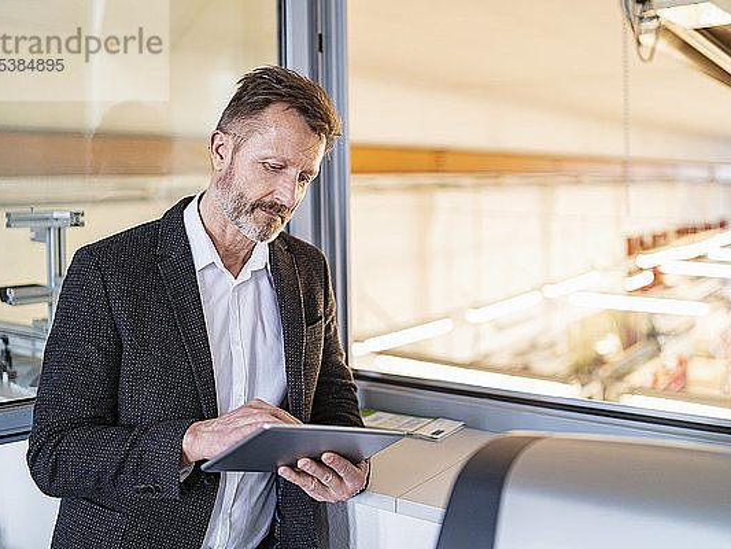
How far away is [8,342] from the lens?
1745 millimetres

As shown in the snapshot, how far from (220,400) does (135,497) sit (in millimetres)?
240

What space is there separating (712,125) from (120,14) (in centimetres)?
138

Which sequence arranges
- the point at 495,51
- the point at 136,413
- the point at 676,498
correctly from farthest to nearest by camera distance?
the point at 495,51
the point at 136,413
the point at 676,498

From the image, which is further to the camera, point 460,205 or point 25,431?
point 460,205

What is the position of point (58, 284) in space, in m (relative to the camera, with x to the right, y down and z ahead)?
(-0.70, 0.02, 1.82)

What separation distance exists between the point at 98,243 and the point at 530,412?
3.50 ft

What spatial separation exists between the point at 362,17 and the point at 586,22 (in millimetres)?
673

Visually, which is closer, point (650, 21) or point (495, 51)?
point (650, 21)

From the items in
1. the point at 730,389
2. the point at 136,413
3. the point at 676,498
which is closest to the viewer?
the point at 676,498

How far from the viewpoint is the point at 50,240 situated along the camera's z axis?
181 cm

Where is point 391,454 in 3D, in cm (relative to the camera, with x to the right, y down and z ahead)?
(6, 42, 185)

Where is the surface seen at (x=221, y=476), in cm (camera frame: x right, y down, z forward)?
(-27, 38, 148)

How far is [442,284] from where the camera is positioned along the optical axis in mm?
2402

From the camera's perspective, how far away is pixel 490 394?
2028mm

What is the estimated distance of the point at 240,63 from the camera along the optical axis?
221cm

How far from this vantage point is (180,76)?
2.04 metres

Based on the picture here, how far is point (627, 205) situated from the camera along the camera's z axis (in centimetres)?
188

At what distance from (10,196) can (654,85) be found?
4.82 feet

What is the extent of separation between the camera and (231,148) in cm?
150

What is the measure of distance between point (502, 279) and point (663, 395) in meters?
0.57

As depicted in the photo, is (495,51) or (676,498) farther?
(495,51)

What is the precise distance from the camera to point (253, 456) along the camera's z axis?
121 cm
